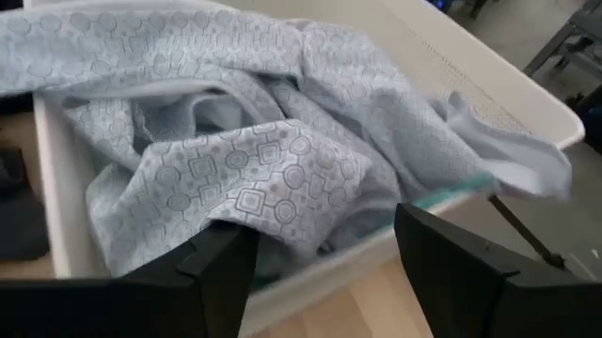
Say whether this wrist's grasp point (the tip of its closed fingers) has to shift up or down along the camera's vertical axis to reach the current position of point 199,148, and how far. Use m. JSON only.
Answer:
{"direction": "up", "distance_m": 0.025}

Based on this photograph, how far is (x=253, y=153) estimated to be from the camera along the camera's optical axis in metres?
0.10

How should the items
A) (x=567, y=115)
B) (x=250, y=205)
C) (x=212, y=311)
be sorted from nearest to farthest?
(x=212, y=311)
(x=250, y=205)
(x=567, y=115)

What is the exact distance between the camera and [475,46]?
24.0 centimetres

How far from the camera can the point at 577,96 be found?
254.9cm

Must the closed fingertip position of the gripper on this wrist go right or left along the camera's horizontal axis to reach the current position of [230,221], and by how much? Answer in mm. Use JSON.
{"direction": "left", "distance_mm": 30}

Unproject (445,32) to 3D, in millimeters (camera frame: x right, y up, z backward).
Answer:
(125, 116, -257)

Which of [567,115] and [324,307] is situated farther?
[324,307]

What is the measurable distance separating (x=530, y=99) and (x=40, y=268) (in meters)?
0.44

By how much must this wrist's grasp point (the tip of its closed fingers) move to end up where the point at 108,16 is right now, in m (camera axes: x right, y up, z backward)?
(-0.104, 0.093, -0.038)

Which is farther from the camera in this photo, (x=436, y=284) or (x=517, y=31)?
(x=517, y=31)

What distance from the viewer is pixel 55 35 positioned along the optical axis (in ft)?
0.46

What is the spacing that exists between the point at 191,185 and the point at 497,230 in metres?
1.83

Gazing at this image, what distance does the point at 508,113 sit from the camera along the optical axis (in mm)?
222

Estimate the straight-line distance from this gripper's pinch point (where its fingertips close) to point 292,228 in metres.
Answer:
0.02

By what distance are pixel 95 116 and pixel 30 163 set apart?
0.974 ft

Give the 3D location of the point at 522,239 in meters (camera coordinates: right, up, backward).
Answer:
(1.151, -0.370, -1.551)

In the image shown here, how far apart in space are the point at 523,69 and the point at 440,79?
3140mm

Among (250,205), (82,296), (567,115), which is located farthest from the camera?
(567,115)

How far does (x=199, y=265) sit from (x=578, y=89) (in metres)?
3.63

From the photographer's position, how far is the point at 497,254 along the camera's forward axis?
6.6 centimetres

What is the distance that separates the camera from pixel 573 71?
2830 mm

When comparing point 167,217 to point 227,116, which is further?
point 227,116

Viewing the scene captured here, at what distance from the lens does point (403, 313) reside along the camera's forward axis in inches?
12.59

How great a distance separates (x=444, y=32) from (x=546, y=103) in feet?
0.33

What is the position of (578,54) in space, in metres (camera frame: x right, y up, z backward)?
(2.319, 0.939, -2.496)

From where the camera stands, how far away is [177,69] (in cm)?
15.0
